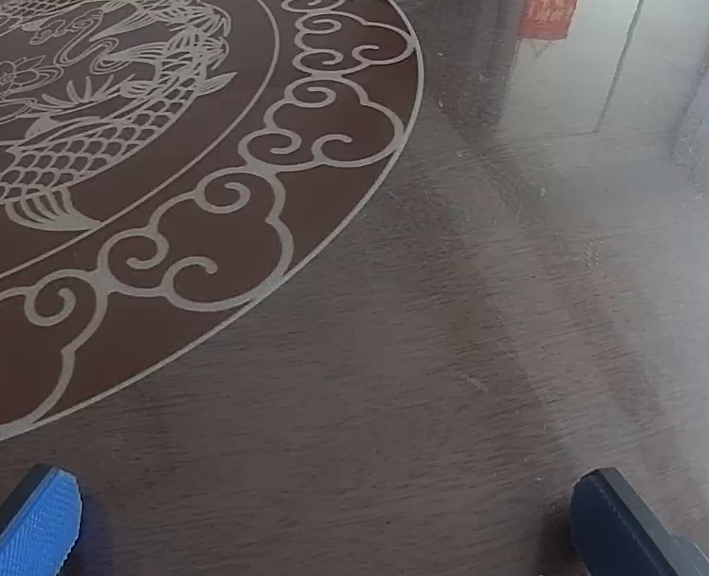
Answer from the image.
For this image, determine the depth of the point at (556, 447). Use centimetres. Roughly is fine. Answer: 12 centimetres
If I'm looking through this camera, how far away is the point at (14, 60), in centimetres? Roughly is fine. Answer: 21 centimetres
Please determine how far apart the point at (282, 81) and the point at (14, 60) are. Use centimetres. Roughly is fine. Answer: 13 centimetres
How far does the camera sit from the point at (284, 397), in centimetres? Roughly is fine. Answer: 13 centimetres
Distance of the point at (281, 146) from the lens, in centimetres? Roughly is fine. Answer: 18 centimetres
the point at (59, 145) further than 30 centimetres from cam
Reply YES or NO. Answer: NO
